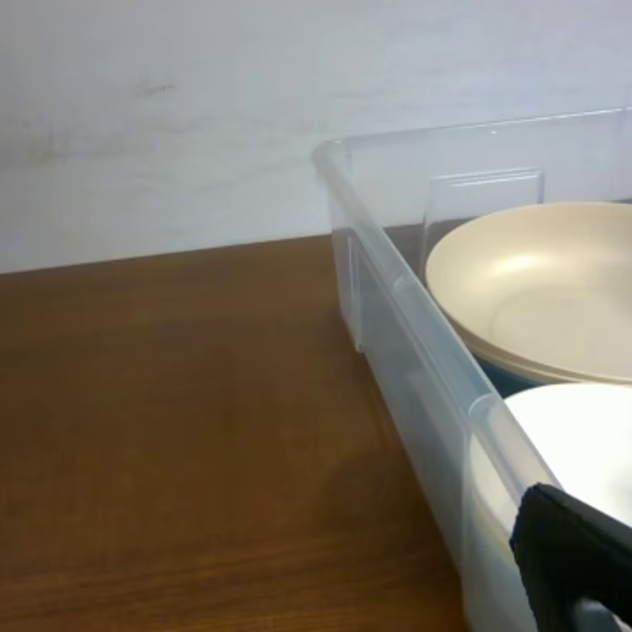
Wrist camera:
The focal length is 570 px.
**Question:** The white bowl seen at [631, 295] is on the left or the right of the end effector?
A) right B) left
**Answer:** A

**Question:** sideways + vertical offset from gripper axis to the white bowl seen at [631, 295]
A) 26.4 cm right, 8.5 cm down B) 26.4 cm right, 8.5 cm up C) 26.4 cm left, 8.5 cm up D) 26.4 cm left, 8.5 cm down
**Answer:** A

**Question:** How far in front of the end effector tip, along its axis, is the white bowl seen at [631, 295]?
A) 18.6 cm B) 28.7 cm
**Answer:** B

